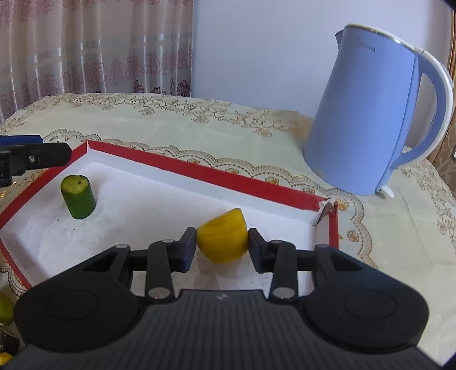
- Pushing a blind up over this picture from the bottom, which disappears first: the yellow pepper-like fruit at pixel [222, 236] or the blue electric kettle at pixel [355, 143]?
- the yellow pepper-like fruit
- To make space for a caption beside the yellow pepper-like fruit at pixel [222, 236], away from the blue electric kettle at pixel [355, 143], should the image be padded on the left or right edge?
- left
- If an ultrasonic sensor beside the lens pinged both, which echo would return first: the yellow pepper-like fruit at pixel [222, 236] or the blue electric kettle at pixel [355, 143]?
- the yellow pepper-like fruit
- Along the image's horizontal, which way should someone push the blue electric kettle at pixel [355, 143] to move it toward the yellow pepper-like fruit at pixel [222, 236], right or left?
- left
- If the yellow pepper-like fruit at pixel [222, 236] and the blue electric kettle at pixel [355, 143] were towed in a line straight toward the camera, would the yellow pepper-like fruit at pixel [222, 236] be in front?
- yes
